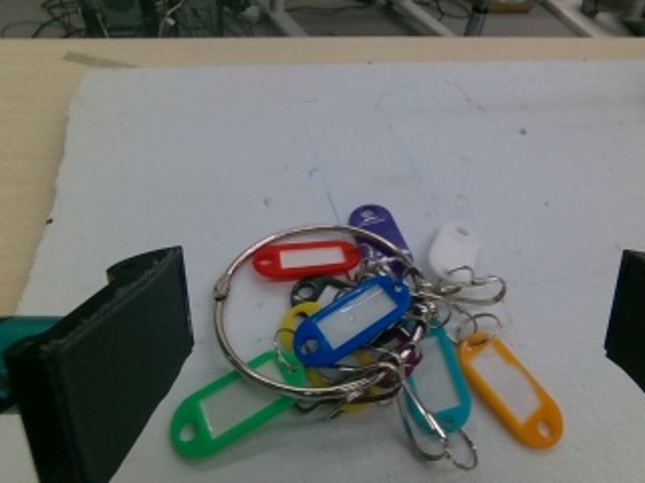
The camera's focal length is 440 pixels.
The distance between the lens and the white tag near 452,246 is 8.3 inches.
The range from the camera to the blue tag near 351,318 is 6.4 inches.
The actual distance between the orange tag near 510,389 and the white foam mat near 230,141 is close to 7.6 inches.
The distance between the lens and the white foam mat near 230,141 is 10.0 inches.
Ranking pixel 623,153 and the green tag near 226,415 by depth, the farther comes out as pixel 623,153.
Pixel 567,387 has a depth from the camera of 6.7 inches.
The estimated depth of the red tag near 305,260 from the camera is 7.8 inches.
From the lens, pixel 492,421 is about 6.3 inches away.
